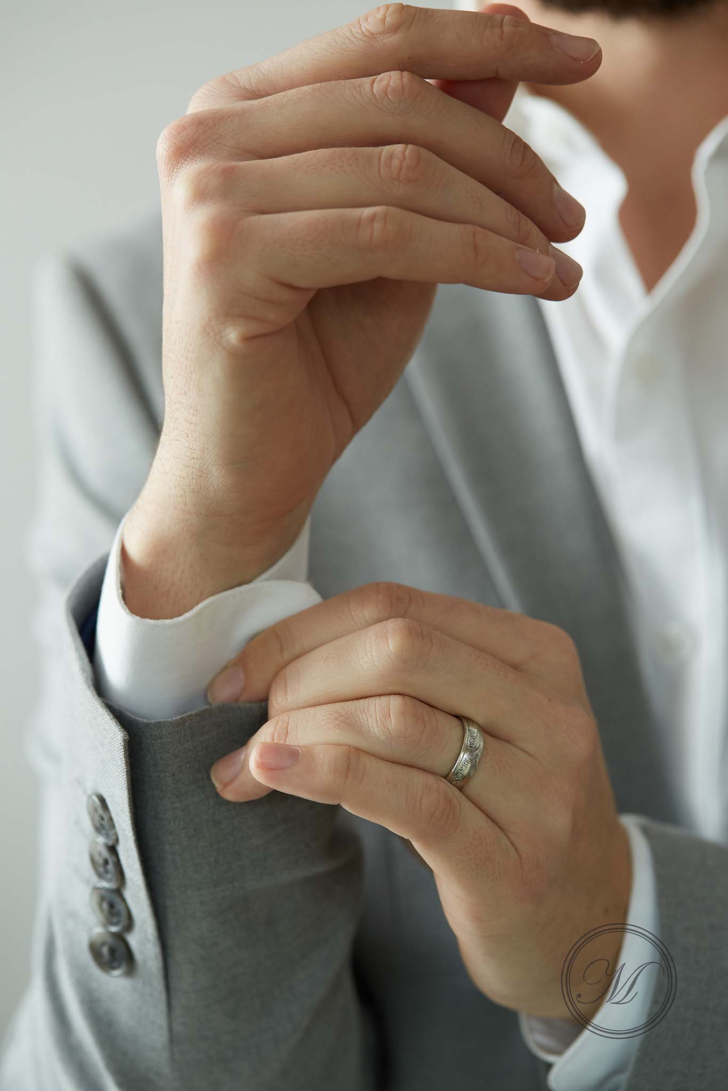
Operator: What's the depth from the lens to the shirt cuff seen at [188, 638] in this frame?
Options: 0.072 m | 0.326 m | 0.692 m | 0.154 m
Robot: 0.326 m
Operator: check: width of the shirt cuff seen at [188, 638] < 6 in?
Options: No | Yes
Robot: Yes
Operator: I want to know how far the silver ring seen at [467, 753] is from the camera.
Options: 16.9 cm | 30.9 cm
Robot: 30.9 cm
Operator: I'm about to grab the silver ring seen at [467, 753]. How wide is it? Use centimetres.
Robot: 0.6 cm
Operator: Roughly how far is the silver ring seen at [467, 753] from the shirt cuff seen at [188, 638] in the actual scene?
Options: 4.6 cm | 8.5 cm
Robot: 8.5 cm
